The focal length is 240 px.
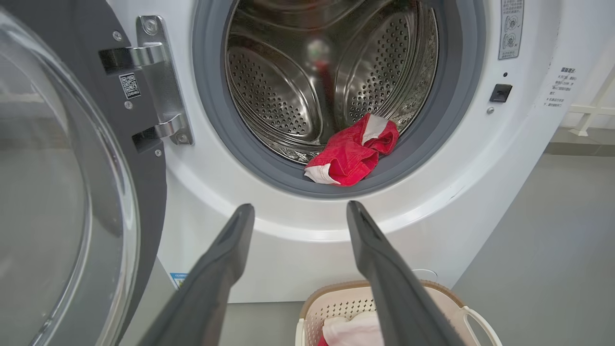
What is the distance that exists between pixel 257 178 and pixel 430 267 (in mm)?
363

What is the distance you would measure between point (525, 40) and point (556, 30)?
26 mm

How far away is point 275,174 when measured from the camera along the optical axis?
0.316 metres

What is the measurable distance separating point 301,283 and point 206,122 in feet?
1.079

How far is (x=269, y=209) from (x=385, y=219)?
7.12 inches

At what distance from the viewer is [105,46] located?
0.554 feet

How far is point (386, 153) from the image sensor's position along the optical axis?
1.136 ft

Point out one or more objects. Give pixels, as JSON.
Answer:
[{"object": "door", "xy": [58, 192]}]

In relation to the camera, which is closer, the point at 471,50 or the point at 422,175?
the point at 471,50

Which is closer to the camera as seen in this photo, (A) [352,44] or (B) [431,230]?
(B) [431,230]

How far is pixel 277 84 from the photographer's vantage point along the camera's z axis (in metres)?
0.522

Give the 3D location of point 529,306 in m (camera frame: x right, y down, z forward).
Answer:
(0.481, 0.299, 0.482)

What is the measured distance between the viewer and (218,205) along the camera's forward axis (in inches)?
12.53

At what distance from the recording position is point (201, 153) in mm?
287

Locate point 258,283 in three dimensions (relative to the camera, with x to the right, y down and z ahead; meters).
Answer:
(-0.088, 0.210, 0.424)

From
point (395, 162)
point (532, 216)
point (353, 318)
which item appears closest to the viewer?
point (395, 162)

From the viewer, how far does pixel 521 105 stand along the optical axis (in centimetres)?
27.1

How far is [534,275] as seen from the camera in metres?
0.543
